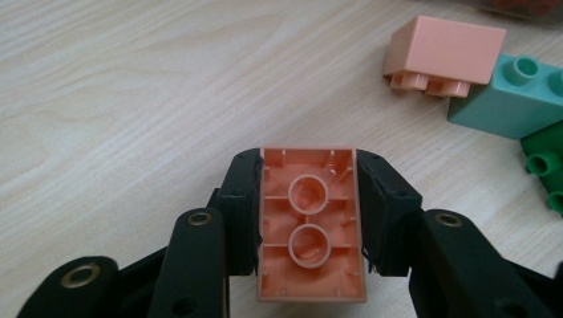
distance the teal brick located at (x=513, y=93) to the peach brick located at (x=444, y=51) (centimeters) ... 3
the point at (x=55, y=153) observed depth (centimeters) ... 12
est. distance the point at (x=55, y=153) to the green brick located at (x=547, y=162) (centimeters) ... 20
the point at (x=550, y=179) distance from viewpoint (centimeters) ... 12
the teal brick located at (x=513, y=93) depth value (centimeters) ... 10
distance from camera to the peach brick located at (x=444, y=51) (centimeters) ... 11
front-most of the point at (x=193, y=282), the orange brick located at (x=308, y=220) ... point at (x=193, y=282)
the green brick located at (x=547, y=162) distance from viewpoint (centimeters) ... 11
